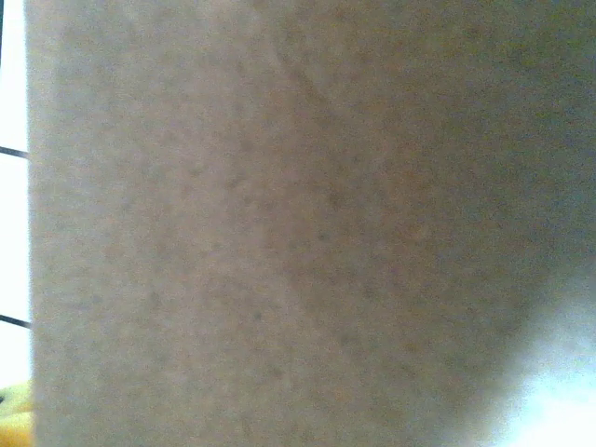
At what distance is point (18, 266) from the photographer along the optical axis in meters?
0.211

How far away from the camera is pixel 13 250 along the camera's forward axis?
0.689ft

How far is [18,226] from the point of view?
20.7 centimetres

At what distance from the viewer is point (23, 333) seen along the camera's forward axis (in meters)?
0.217

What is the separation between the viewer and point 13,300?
8.46 inches
